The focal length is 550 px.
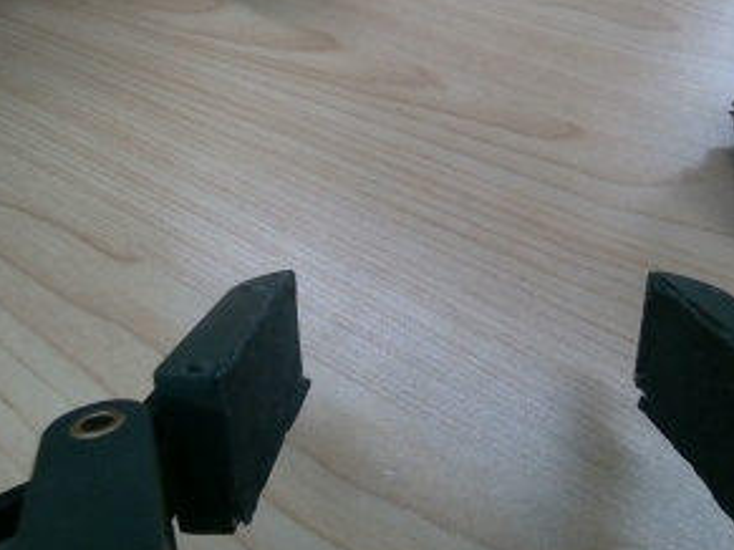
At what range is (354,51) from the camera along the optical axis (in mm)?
181

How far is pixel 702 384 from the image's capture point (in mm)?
75

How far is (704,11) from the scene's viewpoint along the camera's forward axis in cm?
17.1

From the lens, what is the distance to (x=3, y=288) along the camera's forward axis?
153 mm

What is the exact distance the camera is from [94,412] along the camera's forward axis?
6.8 centimetres

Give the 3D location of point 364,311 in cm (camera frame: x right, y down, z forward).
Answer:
(0.0, 0.9, 13.6)

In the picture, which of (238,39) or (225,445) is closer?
(225,445)

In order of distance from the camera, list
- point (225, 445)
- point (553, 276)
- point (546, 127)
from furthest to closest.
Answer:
point (546, 127)
point (553, 276)
point (225, 445)

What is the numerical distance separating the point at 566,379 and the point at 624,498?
2.7 cm

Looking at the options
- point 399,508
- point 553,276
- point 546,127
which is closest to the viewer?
point 399,508

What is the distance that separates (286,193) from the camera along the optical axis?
0.513 feet

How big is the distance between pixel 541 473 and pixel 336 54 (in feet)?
0.46

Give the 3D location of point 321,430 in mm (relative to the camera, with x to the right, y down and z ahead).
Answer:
(-10, 34, 124)

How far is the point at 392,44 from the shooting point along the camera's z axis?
181mm

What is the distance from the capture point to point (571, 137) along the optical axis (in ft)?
0.50

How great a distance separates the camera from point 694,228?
134 millimetres

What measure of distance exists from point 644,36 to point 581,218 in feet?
0.25

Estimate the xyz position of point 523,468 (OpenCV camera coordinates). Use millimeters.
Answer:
(33, 41, 113)

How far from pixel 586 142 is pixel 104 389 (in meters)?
0.14

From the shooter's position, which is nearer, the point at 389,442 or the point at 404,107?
the point at 389,442

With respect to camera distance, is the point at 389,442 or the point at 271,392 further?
the point at 389,442

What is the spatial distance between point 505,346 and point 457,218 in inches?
1.50

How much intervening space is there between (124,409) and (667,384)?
0.259 feet
